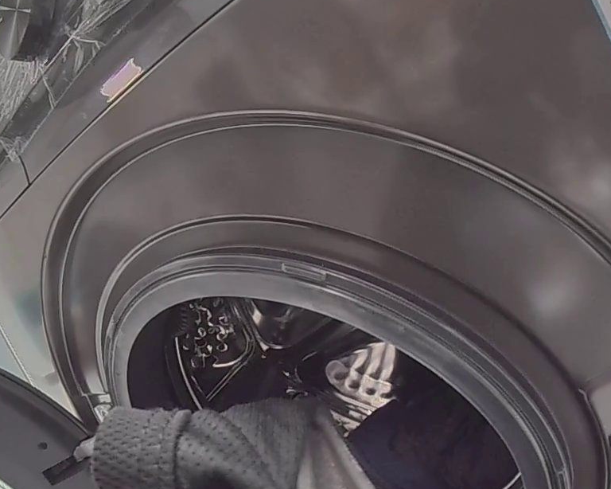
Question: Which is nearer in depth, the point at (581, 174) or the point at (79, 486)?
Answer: The point at (581, 174).

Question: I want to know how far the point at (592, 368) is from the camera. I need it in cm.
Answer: The camera is 15 centimeters from the point at (592, 368).

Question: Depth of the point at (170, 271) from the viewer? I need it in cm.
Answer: Roughly 22 centimeters.

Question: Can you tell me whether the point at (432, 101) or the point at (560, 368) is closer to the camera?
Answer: That's the point at (432, 101).

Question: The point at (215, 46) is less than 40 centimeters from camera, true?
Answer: Yes.

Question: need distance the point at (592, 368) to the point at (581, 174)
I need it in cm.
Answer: Somewhere around 8 centimeters.

